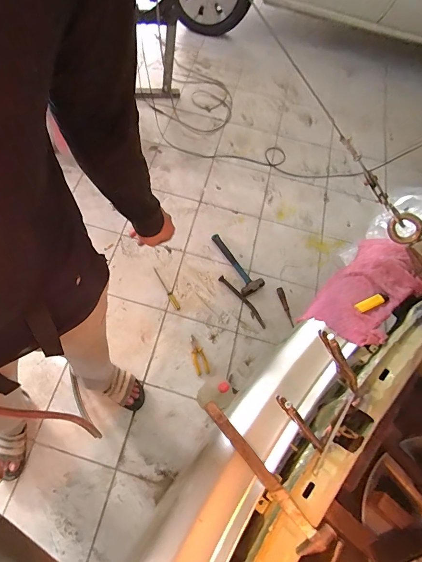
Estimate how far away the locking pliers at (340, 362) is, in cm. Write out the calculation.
Edge pixels: (322, 330), (356, 393)
Physical size across the view ≈ 13.2 cm
Apparent size = sqrt((356 - 322)^2 + (393 - 330)^2) = 72 px
Focal length ≈ 340 px
Distance = focal length * physical size / apparent size = 340 * 13.2 / 72 = 62.3 cm
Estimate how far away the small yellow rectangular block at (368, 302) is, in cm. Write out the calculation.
Edge pixels: (356, 310), (385, 296)
Physical size across the view ≈ 7.4 cm
Apparent size = sqrt((385 - 356)^2 + (310 - 296)^2) = 32 px
Distance = focal length * physical size / apparent size = 340 * 7.4 / 32 = 78.6 cm
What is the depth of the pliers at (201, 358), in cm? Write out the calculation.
Edge pixels: (191, 334), (205, 375)
Physical size across the view ≈ 16.8 cm
Apparent size = sqrt((205 - 191)^2 + (375 - 334)^2) = 43 px
Distance = focal length * physical size / apparent size = 340 * 16.8 / 43 = 132.8 cm
